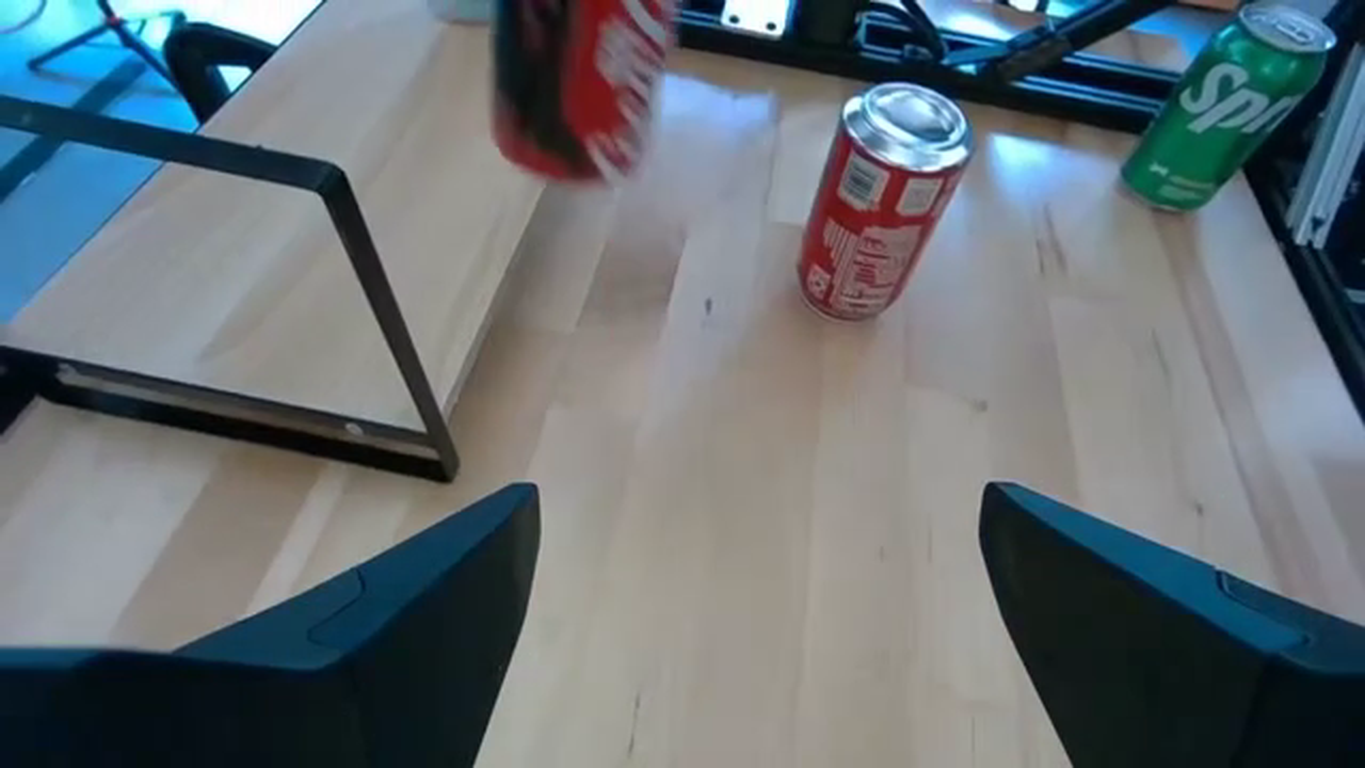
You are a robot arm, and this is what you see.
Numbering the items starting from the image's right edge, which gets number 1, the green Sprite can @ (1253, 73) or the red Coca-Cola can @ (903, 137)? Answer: the green Sprite can
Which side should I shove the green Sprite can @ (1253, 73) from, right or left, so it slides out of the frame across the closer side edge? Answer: left
